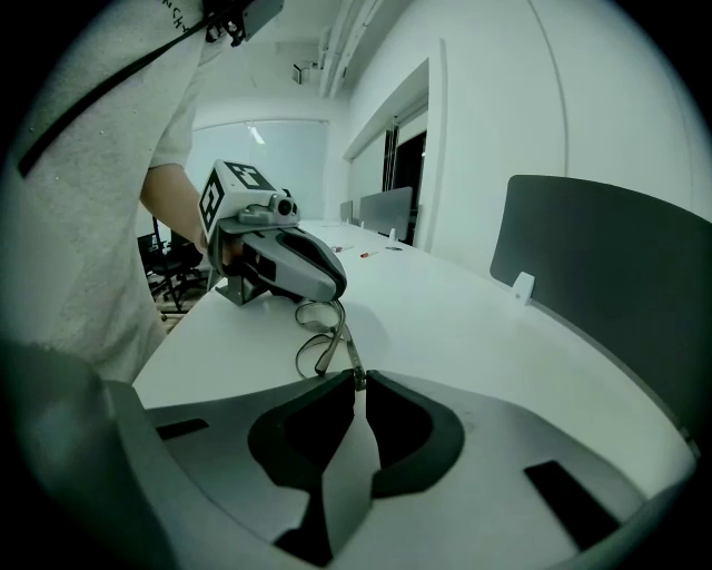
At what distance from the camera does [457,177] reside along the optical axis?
0.52 metres

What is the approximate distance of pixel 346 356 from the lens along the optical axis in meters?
0.15

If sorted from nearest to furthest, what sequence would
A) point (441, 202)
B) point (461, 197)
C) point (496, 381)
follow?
point (496, 381) < point (461, 197) < point (441, 202)

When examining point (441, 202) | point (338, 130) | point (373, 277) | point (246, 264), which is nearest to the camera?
point (246, 264)

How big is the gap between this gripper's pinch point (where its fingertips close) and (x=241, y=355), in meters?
0.11

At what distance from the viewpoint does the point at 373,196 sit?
42.94 inches

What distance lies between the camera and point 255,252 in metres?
0.14

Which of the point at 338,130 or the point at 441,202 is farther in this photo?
the point at 338,130

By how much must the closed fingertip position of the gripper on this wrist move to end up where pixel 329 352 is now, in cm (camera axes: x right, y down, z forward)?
(-1.9, 0.9, 4.5)

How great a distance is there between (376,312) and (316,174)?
2853 mm

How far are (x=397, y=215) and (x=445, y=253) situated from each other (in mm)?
307

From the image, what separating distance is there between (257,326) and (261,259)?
0.08 meters

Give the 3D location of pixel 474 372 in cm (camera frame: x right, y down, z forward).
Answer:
(11.2, 8.2, 13.2)

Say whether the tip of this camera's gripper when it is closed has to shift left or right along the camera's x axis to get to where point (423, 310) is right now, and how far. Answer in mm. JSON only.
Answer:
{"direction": "right", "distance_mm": 102}

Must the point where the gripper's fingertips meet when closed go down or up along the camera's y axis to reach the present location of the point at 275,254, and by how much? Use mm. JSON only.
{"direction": "up", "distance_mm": 82}

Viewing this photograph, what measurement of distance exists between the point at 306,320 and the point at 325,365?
2.90 inches

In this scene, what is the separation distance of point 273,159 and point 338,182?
1094 millimetres

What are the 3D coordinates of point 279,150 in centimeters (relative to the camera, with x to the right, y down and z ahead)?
(-119.2, -207.2, 202.3)

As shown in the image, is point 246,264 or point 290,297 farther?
point 290,297

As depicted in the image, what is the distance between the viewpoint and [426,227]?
70.5cm

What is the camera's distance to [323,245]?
19.8 cm

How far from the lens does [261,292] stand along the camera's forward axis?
0.683 ft

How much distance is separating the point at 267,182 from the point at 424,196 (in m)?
0.71

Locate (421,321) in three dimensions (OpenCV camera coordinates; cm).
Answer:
(8.2, 4.5, 21.0)

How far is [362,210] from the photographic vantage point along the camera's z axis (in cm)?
135.2

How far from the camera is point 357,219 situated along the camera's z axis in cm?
191.5

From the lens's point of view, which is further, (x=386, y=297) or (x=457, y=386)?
(x=386, y=297)
